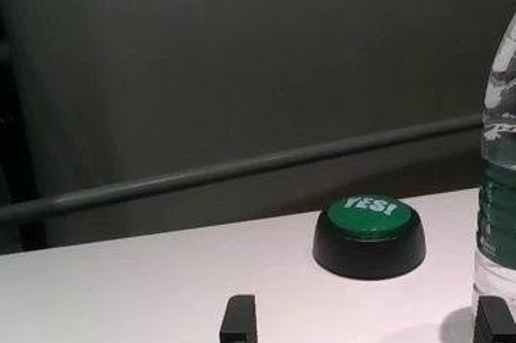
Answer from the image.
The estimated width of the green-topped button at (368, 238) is 7.9 cm.
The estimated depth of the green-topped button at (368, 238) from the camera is 39.3 cm.
